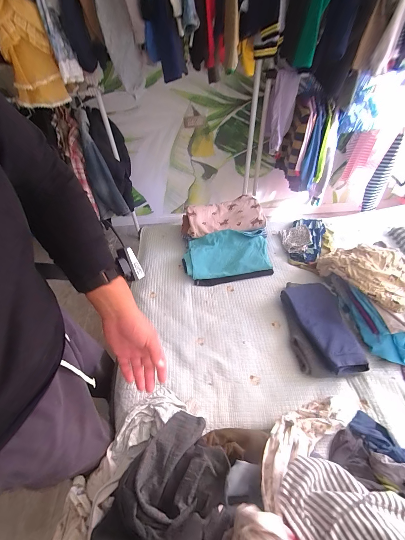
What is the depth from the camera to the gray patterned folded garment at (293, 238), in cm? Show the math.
Edges: (281, 244), (311, 235)
Physical span across the view ≈ 15.7 cm
Span in the image = √((311 − 281)² + (244 − 235)²) = 31 px
Focal length ≈ 240 px
Distance = focal length × physical span ÷ span in the image = 240 × 15.7 ÷ 31 = 121.5 cm
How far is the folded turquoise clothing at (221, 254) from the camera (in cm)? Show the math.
Edges: (183, 264), (268, 249)
Physical span across the view ≈ 41.0 cm
Span in the image = √((268 − 183)² + (264 − 249)²) = 86 px
Distance = focal length × physical span ÷ span in the image = 240 × 41.0 ÷ 86 = 114.4 cm
